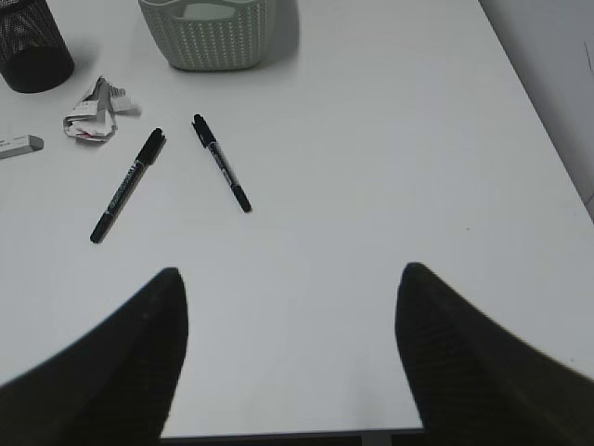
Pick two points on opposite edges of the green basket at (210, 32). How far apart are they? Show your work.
Actual size ≈ 12.9 cm
Edge pixels: (152, 35), (271, 35)
Size in pixels = 271 - 152 = 119 px
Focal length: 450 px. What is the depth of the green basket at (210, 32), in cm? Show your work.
Distance = focal length × actual size / size in pixels = 450 × 12.9 / 119 = 48.8 cm
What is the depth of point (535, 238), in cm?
39.1
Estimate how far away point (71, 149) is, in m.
0.462
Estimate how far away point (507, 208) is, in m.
0.410
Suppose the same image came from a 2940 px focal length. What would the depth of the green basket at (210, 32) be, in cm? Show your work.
Distance = focal length × actual size / size in pixels = 2940 × 12.9 / 119 = 318.7 cm
